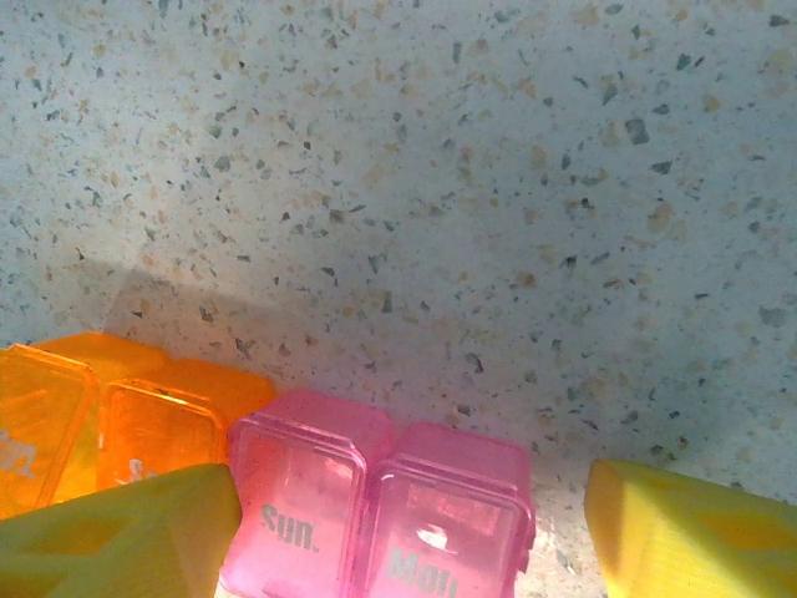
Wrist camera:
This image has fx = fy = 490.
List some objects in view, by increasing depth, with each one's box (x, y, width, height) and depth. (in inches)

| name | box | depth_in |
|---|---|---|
| pink plastic pill organizer | [222, 390, 312, 208] | 3.5 |
| orange plastic pill organizer | [97, 359, 178, 131] | 3.7 |
| orange plastic pill organizer | [0, 333, 168, 185] | 3.9 |

